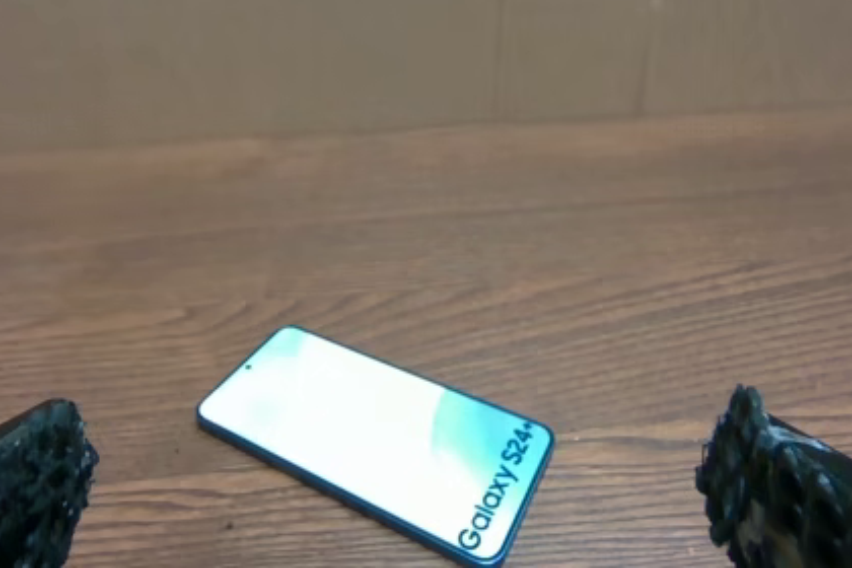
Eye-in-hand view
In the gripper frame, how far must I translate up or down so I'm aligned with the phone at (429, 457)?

Down: 6 in.

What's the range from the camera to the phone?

11 in.

